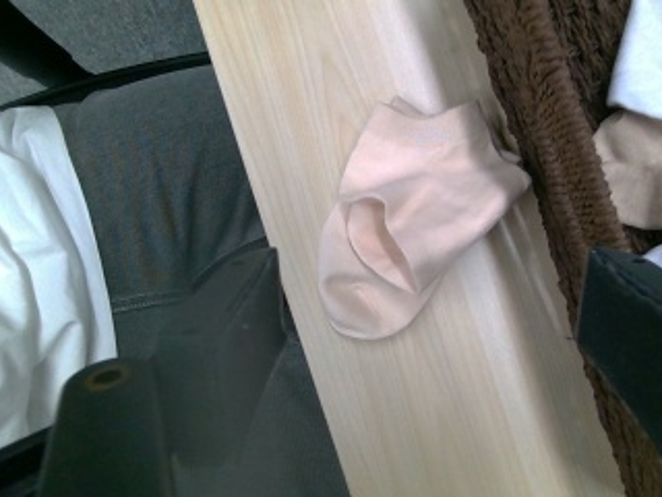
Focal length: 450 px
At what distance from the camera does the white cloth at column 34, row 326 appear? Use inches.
About 12.8 inches.

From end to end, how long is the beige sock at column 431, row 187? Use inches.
About 5.7 inches.

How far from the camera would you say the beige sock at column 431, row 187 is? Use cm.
About 25.2 centimetres.

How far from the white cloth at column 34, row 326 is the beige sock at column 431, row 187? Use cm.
About 30.5 centimetres.

